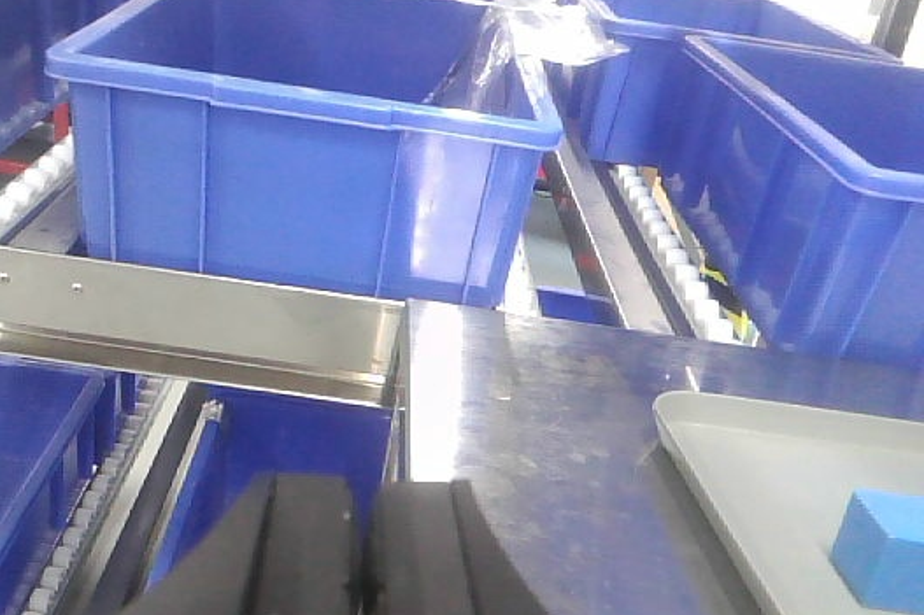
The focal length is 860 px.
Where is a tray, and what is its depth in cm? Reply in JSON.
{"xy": [732, 477], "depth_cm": 44.4}
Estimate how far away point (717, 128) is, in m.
0.863
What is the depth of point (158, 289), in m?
0.656
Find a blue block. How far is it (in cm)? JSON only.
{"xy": [881, 551], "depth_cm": 34.7}
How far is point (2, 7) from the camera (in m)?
0.841
